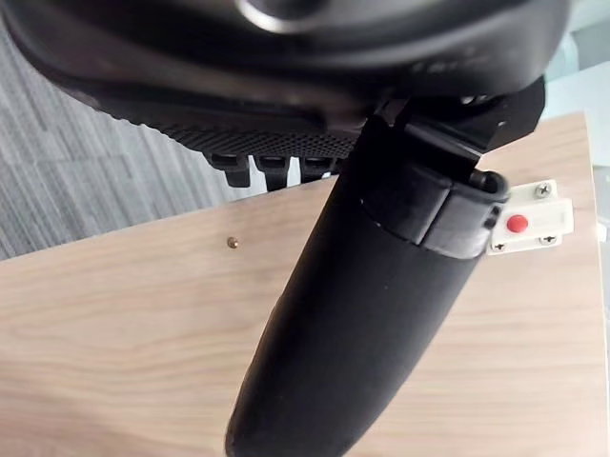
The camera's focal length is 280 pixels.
> Tell me how far into the scene the point at (134, 162) sits, measured from the camera. No need to be exact.
Roughly 35 inches from the viewpoint.
> So which is further, the point at (86, 439) or the point at (207, 310)?
Farther: the point at (86, 439)
> Estimate depth: the point at (549, 152). No need to be exact.
It's 7 inches away.
